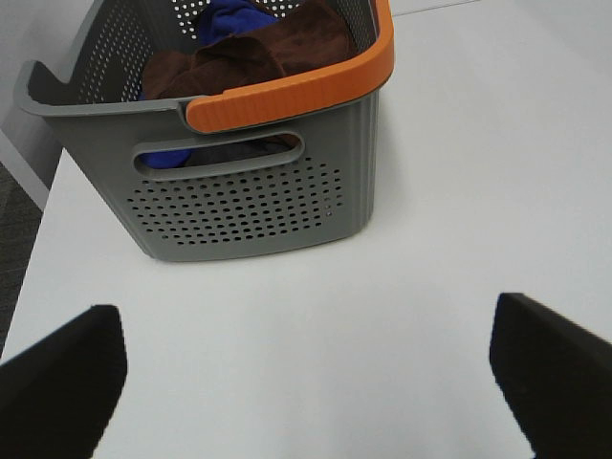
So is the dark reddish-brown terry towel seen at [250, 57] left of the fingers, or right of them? Left
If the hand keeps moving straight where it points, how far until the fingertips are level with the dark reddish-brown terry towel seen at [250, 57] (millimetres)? About 424 mm
